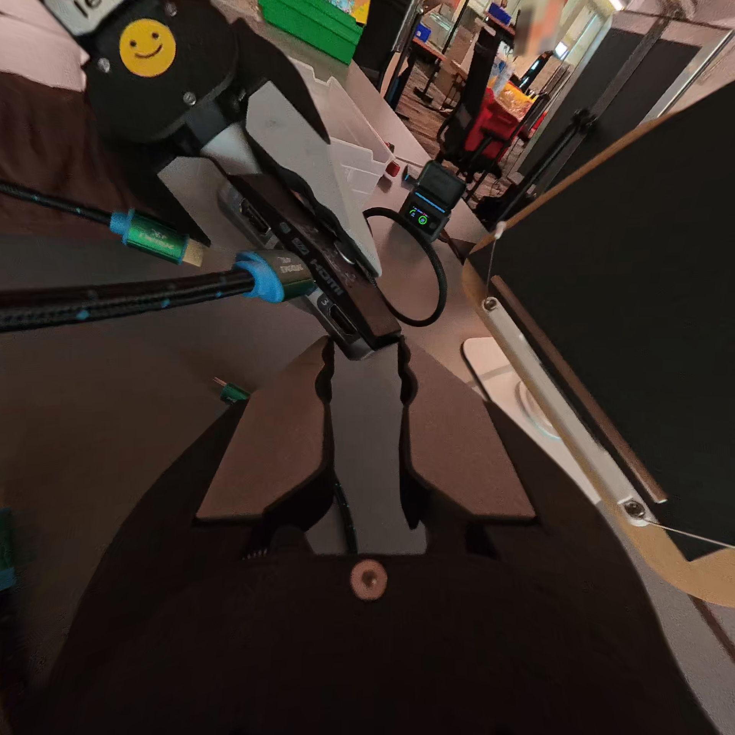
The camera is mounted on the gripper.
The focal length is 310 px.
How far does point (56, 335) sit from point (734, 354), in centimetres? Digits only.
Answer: 46.0
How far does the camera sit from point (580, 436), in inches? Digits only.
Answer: 9.4
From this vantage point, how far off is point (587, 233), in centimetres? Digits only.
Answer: 26.9
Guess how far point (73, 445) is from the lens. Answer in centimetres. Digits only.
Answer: 17.6
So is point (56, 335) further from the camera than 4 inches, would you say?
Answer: Yep.
